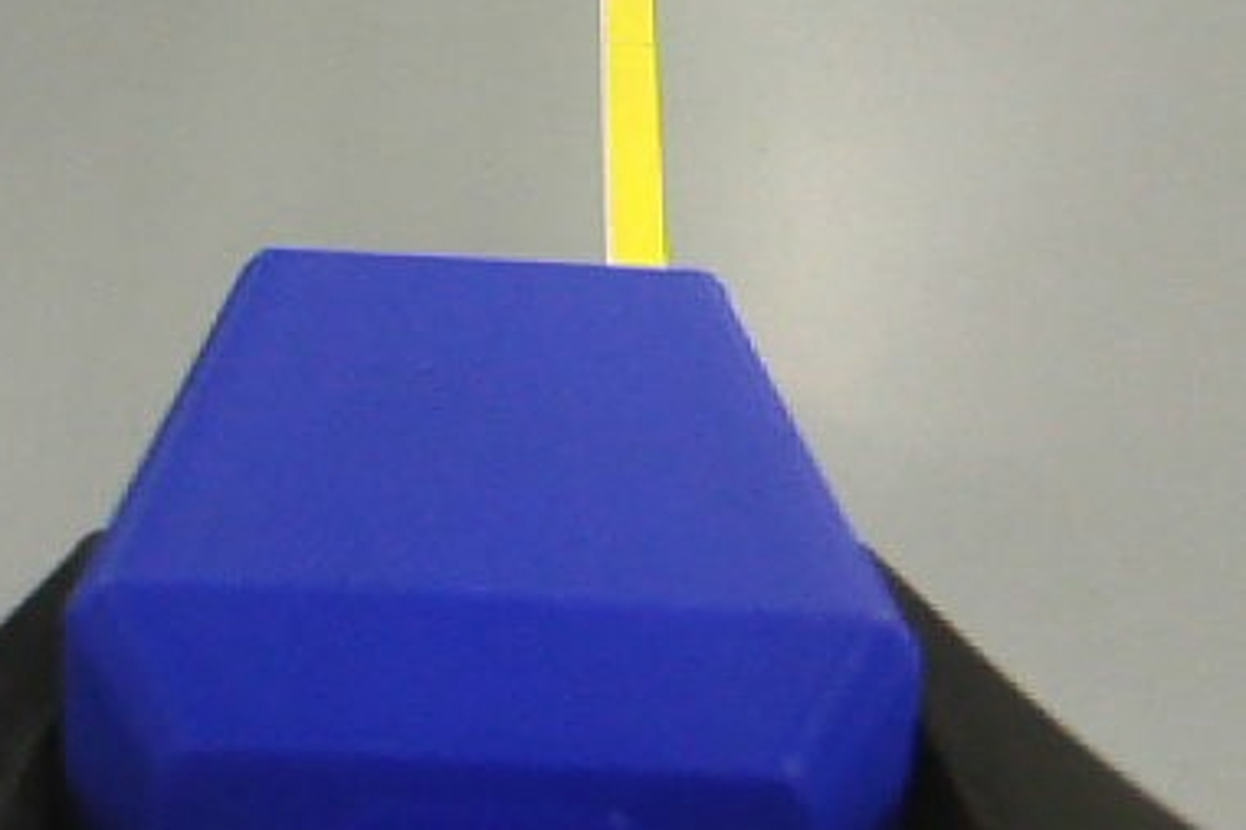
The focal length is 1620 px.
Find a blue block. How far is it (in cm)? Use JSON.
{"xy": [490, 624], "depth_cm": 9.7}
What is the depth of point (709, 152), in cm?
160.0
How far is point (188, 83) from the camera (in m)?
1.62
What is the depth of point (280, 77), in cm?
163.3
